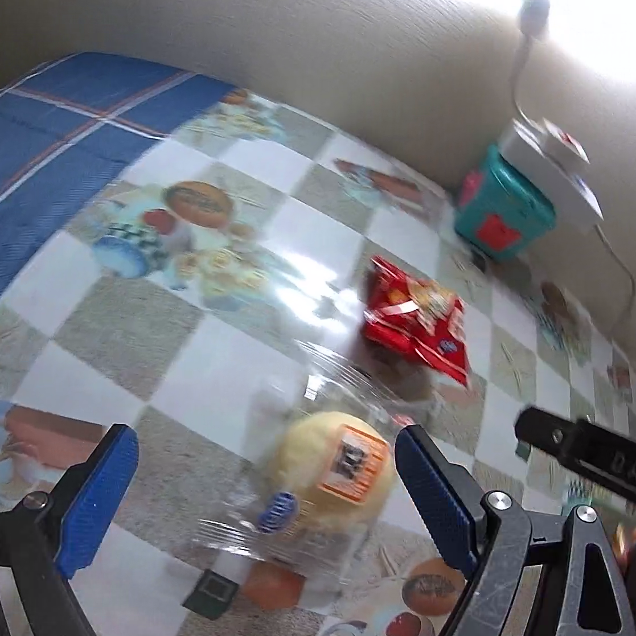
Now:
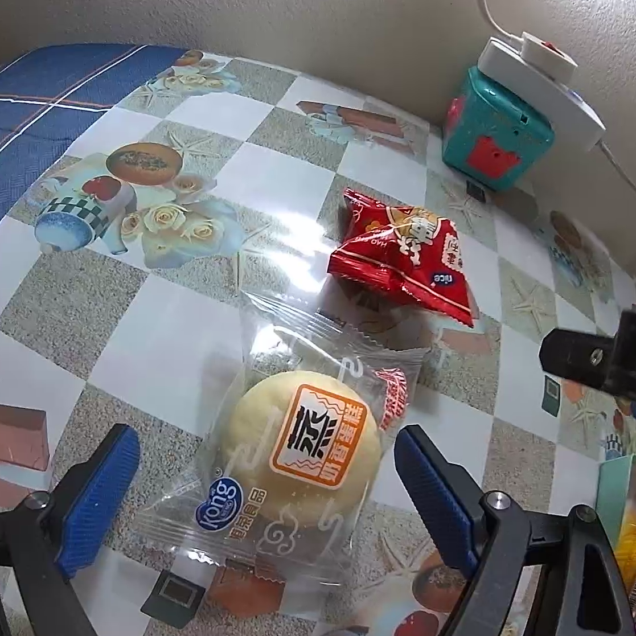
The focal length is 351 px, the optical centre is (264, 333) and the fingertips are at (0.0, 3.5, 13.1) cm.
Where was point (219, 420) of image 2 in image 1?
[268, 447]
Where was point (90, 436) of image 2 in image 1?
[149, 452]
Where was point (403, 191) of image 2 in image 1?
[419, 258]
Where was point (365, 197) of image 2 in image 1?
[389, 264]
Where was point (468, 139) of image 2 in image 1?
[479, 215]
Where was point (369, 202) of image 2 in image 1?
[392, 270]
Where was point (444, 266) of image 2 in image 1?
[451, 337]
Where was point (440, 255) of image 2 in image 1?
[449, 327]
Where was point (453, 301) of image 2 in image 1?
[454, 365]
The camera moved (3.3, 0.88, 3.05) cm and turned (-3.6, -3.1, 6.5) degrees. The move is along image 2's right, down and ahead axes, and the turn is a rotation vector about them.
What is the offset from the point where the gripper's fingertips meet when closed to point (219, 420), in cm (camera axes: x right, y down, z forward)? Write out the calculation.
Match in image 1: (268, 447)
Lens distortion: small
Corrected for the turn = (268, 447) rotated by (3.6, 3.1, -6.5) degrees = (298, 421)
Parallax in x = 298 - 219 = 79 px
Pixels from centre = 298 - 264 = 34 px
Depth = (focal length * move right - pixels from centre * move ahead) / parallax = (351 * 3.3 - 34 * 3.05) / 79 = (1158.3 - 103.7) / 79 = 1054.6 / 79 = 13.3 cm
Right of the camera = (x - centre x) * depth / focal length = (219 - 264) * 13.3 / 351 = -1.7 cm
Down from the camera = (y - centre y) * depth / focal length = (420 - 333) * 13.3 / 351 = 3.3 cm
From the fingertips = (right, down, depth) - fingertips = (-1.7, 3.3, 13.3) - (0.0, 3.5, 13.1) = (-1.7, -0.2, 0.2) cm
Between the fingers? yes
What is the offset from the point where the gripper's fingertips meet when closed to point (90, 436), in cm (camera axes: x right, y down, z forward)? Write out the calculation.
Match in image 1: (149, 452)
Lens distortion: too large to triangulate
Depth by eye: about 13.1 cm
Right of the camera: about -7.3 cm
Down from the camera: about 4.4 cm
From the fingertips = (right, down, depth) - fingertips = (-7.3, 4.4, 13.1) - (0.0, 3.5, 13.1) = (-7.3, 0.9, 0.0) cm
Between the fingers? no
